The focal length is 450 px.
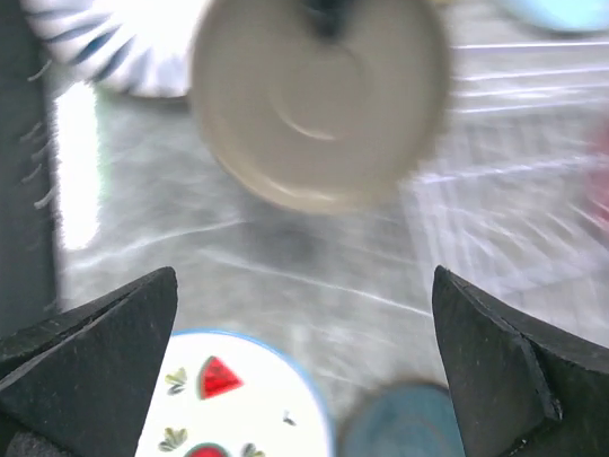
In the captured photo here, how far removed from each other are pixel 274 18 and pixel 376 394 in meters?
0.305

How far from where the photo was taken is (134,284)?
0.126 meters

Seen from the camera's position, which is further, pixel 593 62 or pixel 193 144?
pixel 593 62

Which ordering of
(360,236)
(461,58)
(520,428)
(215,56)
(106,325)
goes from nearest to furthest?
1. (520,428)
2. (106,325)
3. (215,56)
4. (360,236)
5. (461,58)

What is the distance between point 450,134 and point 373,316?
19.7 cm

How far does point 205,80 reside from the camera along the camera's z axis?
23.6 centimetres

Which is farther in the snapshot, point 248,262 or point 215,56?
point 248,262

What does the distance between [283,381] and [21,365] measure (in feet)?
0.979

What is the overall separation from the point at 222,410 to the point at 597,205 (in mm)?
432

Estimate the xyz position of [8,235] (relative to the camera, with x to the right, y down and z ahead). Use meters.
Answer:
(-0.217, 0.005, 0.329)

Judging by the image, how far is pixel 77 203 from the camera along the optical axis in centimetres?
34.6

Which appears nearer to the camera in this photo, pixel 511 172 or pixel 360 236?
pixel 360 236

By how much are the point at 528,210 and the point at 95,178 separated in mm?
408

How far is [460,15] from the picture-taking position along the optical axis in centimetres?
46.2

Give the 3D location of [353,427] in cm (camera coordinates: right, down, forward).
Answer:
(4.1, 16.4, 36.5)

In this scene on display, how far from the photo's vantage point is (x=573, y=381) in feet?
0.211

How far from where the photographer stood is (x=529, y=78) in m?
0.474

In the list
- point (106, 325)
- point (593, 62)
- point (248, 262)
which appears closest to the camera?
point (106, 325)

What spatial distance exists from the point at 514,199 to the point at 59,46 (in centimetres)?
43.8

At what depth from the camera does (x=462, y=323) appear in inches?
4.49

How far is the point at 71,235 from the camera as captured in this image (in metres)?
0.342

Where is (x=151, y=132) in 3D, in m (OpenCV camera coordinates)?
(-0.126, -0.079, 0.367)

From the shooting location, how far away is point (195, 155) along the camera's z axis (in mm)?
373
